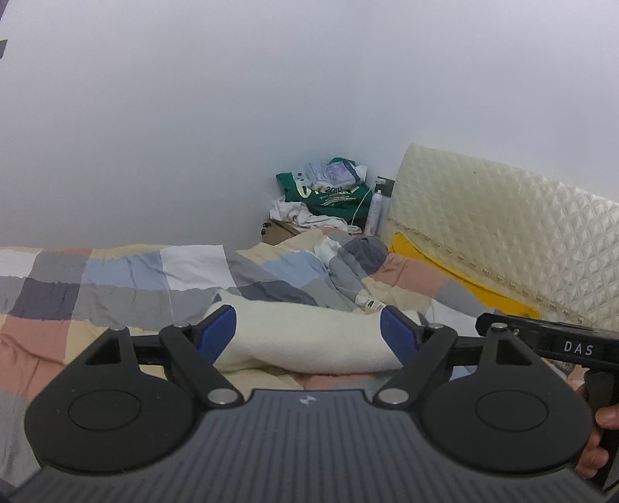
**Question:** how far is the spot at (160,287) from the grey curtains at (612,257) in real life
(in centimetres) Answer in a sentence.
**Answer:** I can't see the grey curtains here.

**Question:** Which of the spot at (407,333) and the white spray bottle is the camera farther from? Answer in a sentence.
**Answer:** The white spray bottle lies farther out.

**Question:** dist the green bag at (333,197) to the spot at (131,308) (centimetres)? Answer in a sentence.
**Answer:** They're about 101.4 cm apart.

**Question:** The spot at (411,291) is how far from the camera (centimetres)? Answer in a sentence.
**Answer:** It's 72.1 cm away.

